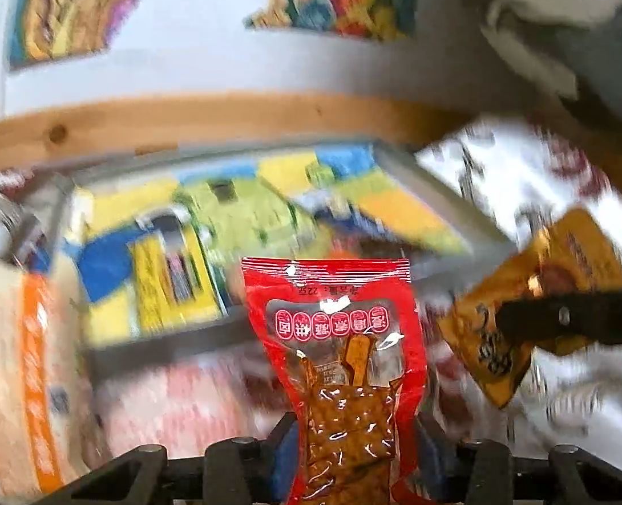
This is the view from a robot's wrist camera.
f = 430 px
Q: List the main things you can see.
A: Snack packets, a grey-edged bin, black grippers, patterned fabric
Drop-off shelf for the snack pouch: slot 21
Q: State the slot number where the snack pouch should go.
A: The snack pouch should go in slot 21.
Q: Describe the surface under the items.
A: White fabric with dark red and black patterns
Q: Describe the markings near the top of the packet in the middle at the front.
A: A row of red ovals with white characters
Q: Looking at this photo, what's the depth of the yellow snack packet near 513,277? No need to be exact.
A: 19 cm
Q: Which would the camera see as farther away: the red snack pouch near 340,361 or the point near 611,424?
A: The point near 611,424
